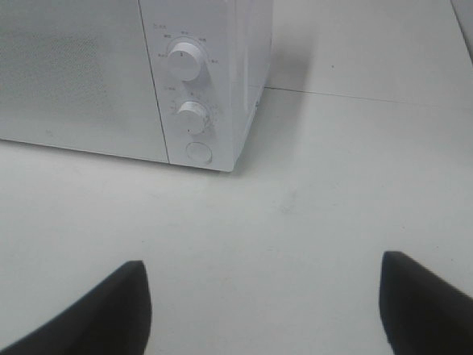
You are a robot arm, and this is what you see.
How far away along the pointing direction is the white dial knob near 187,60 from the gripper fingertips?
342 millimetres
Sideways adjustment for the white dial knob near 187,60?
left by 68 millimetres
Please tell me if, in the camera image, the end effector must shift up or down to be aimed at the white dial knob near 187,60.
up
